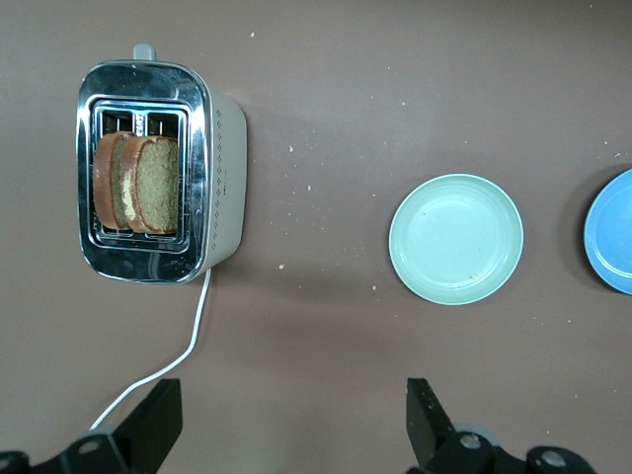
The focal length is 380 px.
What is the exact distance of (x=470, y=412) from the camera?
629 millimetres

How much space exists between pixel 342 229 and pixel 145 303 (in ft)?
1.149

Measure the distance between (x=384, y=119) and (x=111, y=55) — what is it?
43.1 centimetres

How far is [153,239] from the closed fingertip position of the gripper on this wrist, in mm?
329

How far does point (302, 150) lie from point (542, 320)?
46.1 cm

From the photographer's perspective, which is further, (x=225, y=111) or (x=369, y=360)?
(x=369, y=360)

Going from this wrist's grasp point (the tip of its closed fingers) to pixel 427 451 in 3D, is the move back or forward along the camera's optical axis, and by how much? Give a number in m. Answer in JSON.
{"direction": "back", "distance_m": 0.045}

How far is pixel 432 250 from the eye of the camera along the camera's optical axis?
0.587 metres

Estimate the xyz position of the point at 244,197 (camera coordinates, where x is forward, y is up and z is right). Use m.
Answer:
(0.580, 0.067, -0.113)

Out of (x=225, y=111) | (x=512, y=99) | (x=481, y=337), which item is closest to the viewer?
(x=225, y=111)

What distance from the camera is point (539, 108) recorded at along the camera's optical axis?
556 millimetres

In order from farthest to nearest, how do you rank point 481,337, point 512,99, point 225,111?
1. point 481,337
2. point 512,99
3. point 225,111

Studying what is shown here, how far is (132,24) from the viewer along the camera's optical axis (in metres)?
0.575

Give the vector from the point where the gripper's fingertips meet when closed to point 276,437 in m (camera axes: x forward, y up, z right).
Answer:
(0.493, -0.278, -0.062)

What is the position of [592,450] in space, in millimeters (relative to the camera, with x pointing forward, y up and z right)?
(625, -345, 450)

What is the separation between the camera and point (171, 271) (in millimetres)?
439

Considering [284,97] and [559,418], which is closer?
[284,97]

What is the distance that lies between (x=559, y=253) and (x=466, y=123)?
0.245 meters

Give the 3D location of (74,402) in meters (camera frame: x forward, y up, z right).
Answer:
(0.673, -0.287, -0.434)

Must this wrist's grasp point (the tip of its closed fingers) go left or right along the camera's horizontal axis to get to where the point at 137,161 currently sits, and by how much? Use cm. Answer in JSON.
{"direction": "left", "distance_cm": 17.1}

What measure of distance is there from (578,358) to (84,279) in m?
0.817

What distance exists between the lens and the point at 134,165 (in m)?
0.379

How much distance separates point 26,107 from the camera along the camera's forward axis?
60.3 cm

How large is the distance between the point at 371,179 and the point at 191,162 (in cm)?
27.7

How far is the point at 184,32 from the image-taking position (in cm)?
57.2

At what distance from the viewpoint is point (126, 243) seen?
1.425ft
